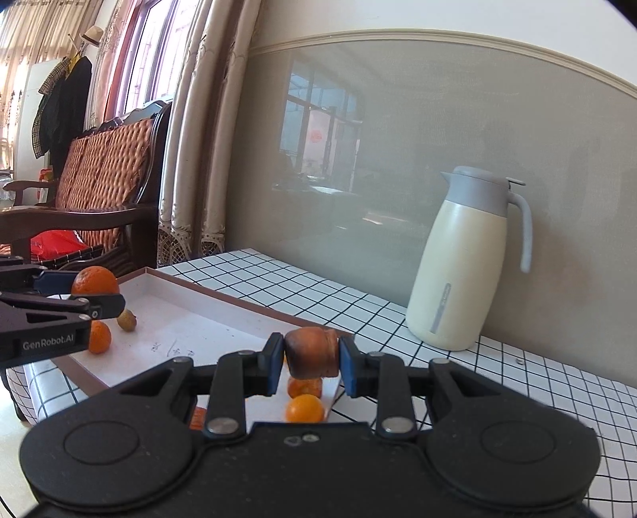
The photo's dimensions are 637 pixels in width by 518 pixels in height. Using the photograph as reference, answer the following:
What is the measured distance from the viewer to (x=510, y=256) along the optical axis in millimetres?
445

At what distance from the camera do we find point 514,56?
34.8cm

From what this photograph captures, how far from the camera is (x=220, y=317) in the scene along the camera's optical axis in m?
0.392

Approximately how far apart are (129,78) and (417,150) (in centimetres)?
199.3

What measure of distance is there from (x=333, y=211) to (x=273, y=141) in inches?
9.57

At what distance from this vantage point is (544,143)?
0.368 metres

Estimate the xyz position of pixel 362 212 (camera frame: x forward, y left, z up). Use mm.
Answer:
(595, -104, 118)

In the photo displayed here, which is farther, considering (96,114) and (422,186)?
(96,114)

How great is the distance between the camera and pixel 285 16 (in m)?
0.598

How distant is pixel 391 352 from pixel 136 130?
102.2cm

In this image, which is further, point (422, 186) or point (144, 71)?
point (144, 71)

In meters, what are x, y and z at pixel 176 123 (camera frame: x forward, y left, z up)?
(0.642, 0.348, 0.377)

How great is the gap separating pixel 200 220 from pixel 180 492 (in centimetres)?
77.1

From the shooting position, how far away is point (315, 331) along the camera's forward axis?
140 millimetres

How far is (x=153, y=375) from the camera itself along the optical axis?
2.99 inches

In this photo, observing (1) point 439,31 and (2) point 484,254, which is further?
(1) point 439,31

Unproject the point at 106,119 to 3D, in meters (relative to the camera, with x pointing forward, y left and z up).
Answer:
(1.425, 1.354, 0.995)

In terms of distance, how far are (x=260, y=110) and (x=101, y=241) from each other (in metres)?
0.698

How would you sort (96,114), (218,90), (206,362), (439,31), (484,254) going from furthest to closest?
(96,114), (218,90), (439,31), (484,254), (206,362)

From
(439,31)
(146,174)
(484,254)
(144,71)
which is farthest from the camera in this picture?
(144,71)

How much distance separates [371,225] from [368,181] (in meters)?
0.090

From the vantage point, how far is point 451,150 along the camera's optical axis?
472 millimetres

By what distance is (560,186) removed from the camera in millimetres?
367
